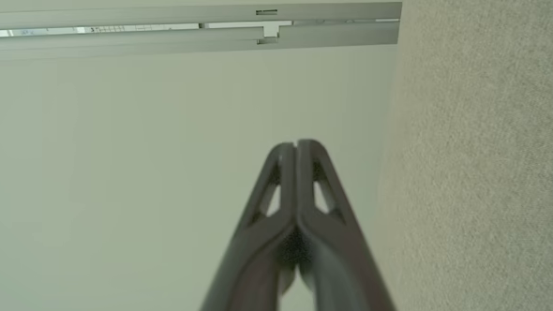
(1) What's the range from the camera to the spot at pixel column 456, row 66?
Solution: 29.4 centimeters
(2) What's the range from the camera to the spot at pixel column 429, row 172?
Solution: 35.5 centimeters
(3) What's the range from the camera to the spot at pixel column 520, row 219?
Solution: 23.1 centimeters
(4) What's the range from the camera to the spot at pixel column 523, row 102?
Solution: 22.2 centimeters
